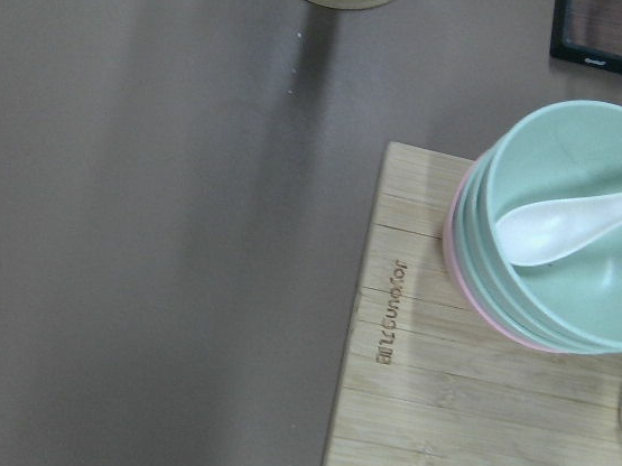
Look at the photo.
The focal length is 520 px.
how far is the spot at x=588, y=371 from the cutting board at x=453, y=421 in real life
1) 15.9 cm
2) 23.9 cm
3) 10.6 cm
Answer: 3
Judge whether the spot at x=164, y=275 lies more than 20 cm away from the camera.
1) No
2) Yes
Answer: 2
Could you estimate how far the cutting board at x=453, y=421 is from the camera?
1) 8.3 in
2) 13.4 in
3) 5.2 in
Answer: 2
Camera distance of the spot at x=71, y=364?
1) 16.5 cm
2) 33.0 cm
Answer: 2
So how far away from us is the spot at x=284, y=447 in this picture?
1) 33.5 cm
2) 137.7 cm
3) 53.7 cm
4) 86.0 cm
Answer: 1
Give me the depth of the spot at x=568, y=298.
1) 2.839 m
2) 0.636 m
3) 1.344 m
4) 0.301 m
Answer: 4
